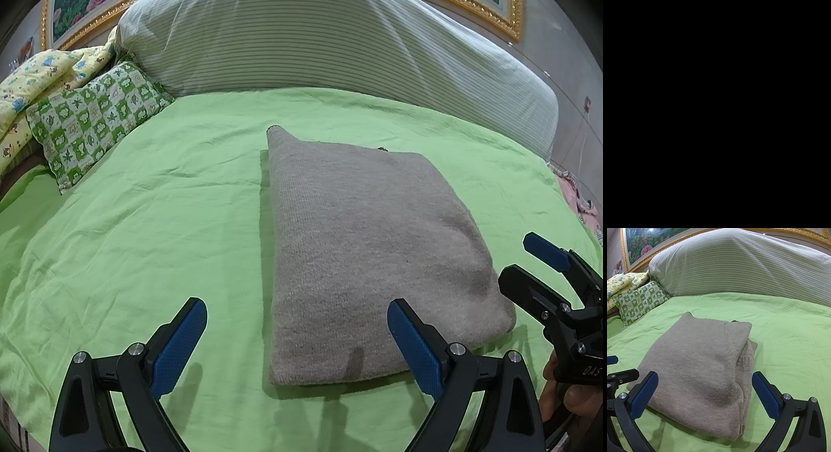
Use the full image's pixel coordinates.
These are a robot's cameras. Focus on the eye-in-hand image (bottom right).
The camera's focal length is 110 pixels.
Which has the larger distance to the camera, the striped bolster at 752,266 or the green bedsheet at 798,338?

striped bolster

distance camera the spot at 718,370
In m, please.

0.17

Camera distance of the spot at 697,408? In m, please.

0.13

